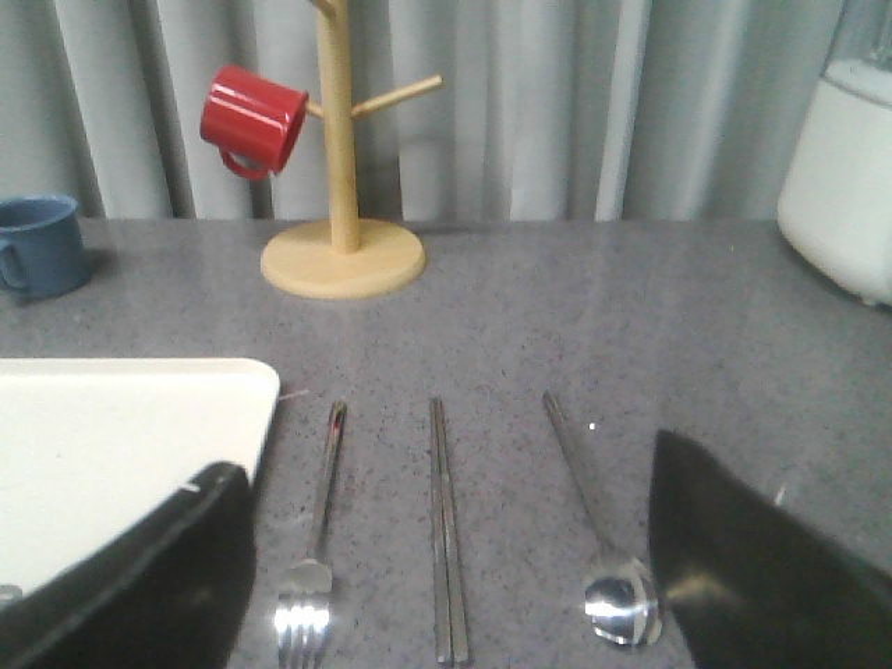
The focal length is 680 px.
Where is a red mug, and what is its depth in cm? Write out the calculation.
Pixel: (252, 117)
Edges: (204, 108), (295, 142)
Span in the image = √((295 - 204)² + (142 - 108)²) = 97 px
Physical span ≈ 7.5 cm
Distance = focal length × physical span / span in the image = 680 × 7.5 / 97 = 52.6 cm
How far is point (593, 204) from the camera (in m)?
0.729
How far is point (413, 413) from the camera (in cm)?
44.9
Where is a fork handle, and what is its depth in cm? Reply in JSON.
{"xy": [339, 410], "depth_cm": 44.8}
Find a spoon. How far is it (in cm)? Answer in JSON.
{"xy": [623, 609], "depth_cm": 32.9}
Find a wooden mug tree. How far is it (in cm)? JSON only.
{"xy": [344, 257], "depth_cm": 61.3}
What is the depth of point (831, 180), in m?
0.559
